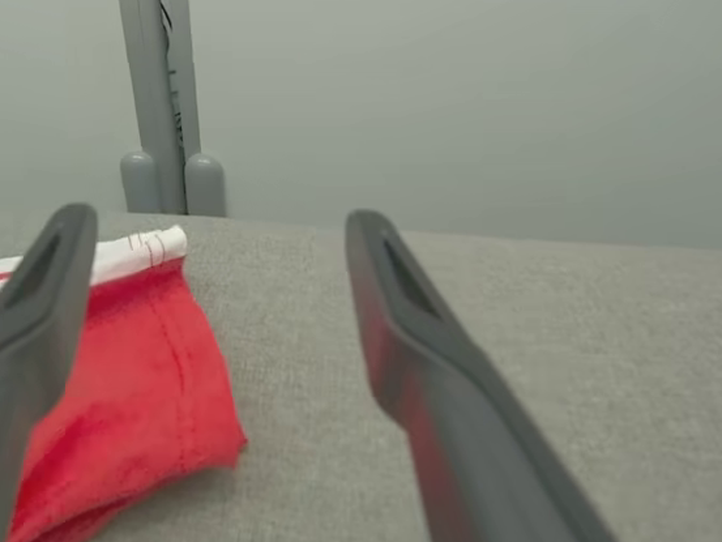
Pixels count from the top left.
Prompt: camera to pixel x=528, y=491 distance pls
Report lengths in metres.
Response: It's about 0.070 m away.

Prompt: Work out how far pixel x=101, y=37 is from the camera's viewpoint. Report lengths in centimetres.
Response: Roughly 53.8 cm.

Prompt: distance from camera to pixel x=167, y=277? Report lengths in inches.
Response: 10.2 in or so.

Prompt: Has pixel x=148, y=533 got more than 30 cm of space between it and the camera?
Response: No

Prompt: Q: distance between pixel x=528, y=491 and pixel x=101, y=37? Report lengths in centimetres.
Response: approx 58.3 cm

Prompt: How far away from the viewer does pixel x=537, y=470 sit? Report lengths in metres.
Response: About 0.072 m.

